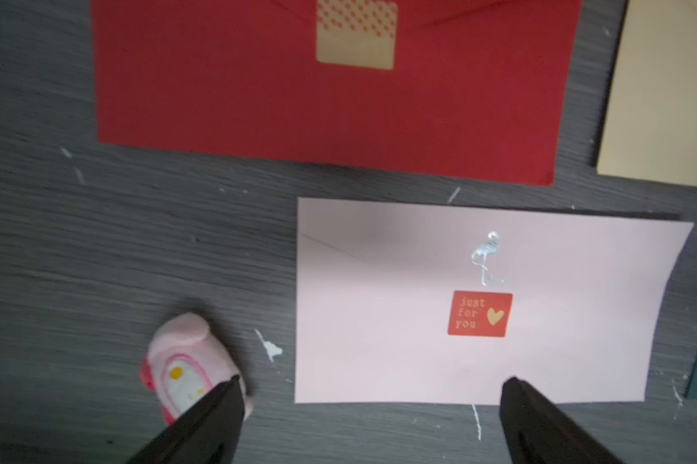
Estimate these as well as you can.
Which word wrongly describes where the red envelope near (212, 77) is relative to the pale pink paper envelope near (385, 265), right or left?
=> right
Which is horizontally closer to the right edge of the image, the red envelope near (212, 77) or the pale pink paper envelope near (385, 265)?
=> the pale pink paper envelope
